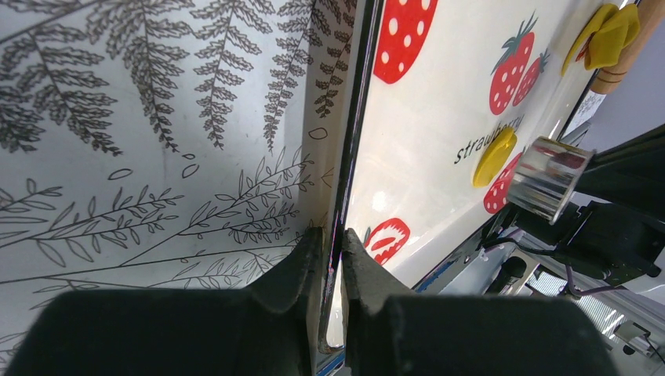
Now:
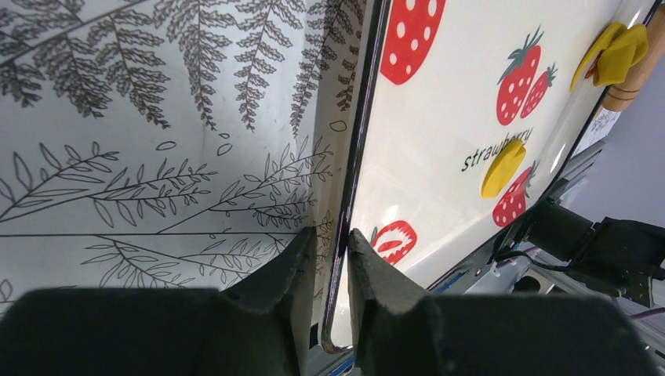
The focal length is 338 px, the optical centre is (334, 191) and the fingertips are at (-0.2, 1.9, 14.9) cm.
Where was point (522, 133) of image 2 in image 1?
[514, 121]
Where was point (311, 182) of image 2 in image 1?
[291, 194]
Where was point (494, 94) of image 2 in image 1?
[487, 84]
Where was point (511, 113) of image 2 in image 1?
[504, 102]
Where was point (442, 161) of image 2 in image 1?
[435, 157]
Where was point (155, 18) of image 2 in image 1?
[90, 33]
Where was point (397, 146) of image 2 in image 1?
[390, 146]
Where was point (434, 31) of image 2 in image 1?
[428, 25]
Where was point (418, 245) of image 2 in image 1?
[411, 239]
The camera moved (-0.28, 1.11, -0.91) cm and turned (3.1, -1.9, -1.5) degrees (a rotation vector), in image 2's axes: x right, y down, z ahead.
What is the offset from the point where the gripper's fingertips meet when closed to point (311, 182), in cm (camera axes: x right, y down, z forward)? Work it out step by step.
Same point in image 1: (291, 194)
Lens distortion: small
Without the rotation = (291, 194) rotated by (-3.1, 1.9, 1.5) degrees = (302, 211)
Parallax in y = 211 - 182 = 29 px
Pixels from centre = 211 - 191 = 20 px
Depth = (focal length × move down - pixels from centre × move ahead) / parallax = (338 × 1.11 - 20 × (-0.91)) / 29 = (375.18 - (-18.2)) / 29 = 393.38 / 29 = 13.6 cm
Right of the camera = (x - centre x) × depth / focal length = (311 - 334) × 13.6 / 338 = -0.9 cm
Down from the camera = (y - centre y) × depth / focal length = (182 - 191) × 13.6 / 338 = -0.4 cm
Offset = (right, down, depth) - fingertips = (-0.9, -0.4, 13.6) - (-0.2, 1.9, 14.9) = (-0.7, -2.3, -1.3) cm
Would the fingertips close on that exact spot? no
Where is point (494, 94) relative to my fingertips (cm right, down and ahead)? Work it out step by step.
Same point in image 1: (487, 84)
Lens distortion: small, but there's too little parallax to triangulate reliably
Estimated depth ≈ 19.7 cm
Right of the camera = (x - centre x) × depth / focal length = (494 - 334) × 19.7 / 338 = 9.3 cm
Down from the camera = (y - centre y) × depth / focal length = (94 - 191) × 19.7 / 338 = -5.7 cm
Offset = (right, down, depth) - fingertips = (9.3, -5.7, 19.7) - (-0.2, 1.9, 14.9) = (9.5, -7.6, 4.8) cm
Would the fingertips close on that exact spot? no
